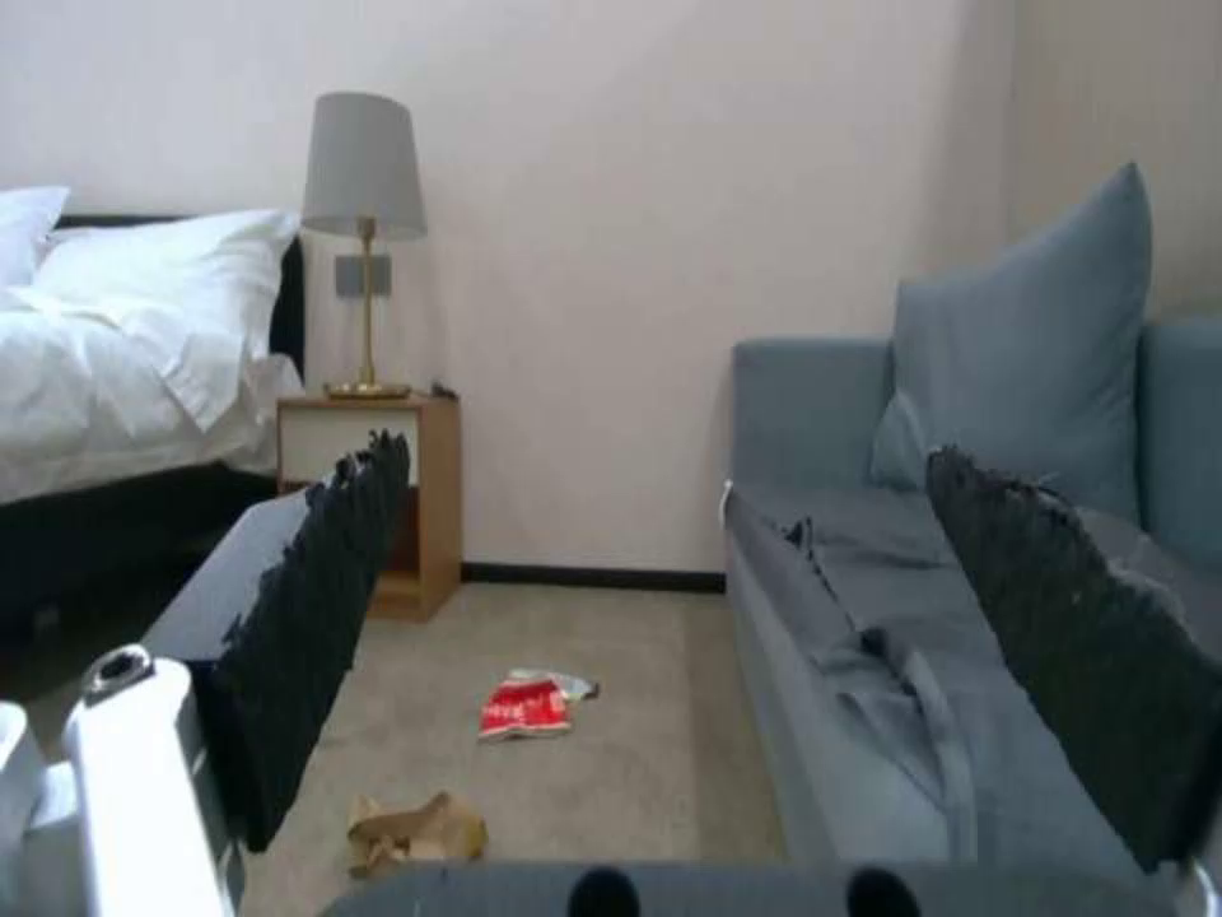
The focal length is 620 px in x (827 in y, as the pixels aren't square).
The red packet at (x=523, y=708) length, in cm?

16.2

